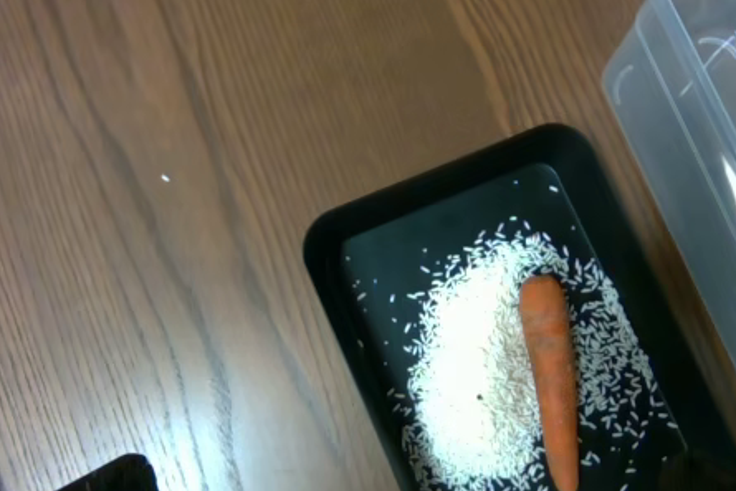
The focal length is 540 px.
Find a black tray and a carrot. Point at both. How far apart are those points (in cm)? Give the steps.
Black tray: at (409, 225), depth ≈ 35.4 cm
Carrot: at (544, 309), depth ≈ 32.5 cm
Offset in the image plane ≈ 9.8 cm
Depth offset = 35.4 - 32.5 = 2.9 cm
Total distance = √(offset in the image plane² + depth offset²) = √(9.8² + 2.9²) = 10.2 cm
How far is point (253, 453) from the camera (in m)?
0.333
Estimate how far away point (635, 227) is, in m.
0.362
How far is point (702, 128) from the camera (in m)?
0.286
